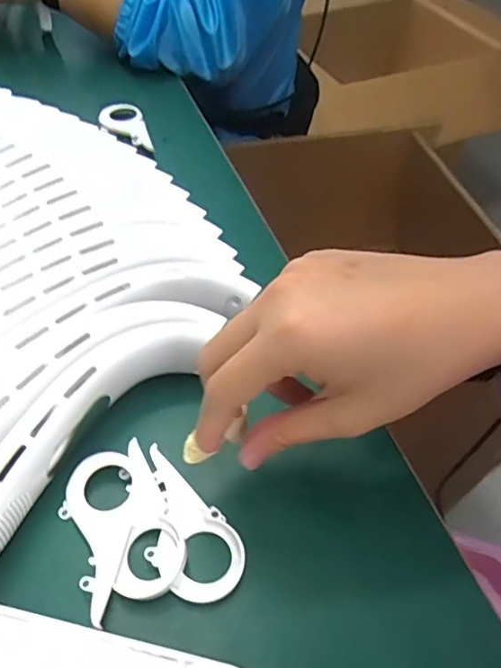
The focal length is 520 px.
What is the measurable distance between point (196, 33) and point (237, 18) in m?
0.046

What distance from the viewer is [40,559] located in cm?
24.6

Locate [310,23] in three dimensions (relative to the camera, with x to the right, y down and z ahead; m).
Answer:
(0.132, -0.743, 1.464)

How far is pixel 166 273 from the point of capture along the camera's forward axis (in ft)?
1.125

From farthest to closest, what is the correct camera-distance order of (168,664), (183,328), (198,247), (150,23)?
(150,23)
(198,247)
(183,328)
(168,664)

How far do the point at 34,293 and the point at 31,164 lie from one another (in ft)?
0.498

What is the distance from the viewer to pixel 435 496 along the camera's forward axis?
1.807 feet

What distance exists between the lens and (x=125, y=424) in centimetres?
30.8

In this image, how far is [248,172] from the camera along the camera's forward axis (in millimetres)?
767

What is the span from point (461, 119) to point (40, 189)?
132.4 centimetres

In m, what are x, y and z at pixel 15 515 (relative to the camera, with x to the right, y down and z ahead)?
(-0.118, 0.092, 0.238)

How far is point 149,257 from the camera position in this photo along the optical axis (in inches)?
13.82

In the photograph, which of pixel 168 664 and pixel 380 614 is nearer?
pixel 168 664

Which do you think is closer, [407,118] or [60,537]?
[60,537]

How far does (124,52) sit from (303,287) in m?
0.538

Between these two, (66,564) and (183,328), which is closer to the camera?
(66,564)

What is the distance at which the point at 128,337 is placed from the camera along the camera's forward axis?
303mm

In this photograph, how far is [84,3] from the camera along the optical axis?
0.642 metres

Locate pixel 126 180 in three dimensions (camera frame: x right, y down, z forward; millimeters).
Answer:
(-98, -114, 415)

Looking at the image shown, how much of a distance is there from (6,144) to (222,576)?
382 mm

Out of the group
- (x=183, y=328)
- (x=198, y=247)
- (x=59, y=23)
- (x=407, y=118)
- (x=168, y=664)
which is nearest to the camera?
(x=168, y=664)

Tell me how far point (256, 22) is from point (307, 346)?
1.852 ft

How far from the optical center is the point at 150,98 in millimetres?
599
